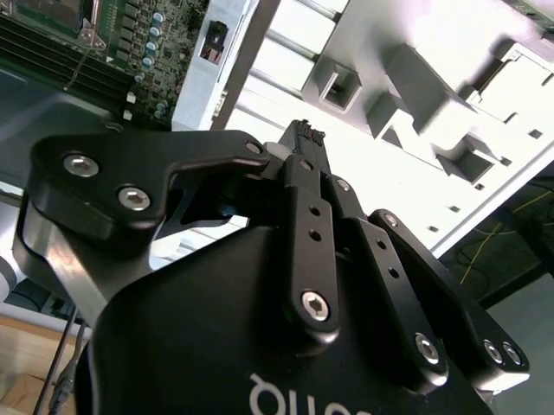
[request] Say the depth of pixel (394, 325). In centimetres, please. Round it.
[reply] 8 cm
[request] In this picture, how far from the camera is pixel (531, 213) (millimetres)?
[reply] 1434 mm
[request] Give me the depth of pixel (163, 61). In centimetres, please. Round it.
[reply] 32 cm
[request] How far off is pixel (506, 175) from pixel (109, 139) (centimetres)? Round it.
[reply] 45 cm
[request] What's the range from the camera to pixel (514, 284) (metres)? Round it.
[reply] 1.70 m
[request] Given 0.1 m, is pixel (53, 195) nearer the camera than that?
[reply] Yes
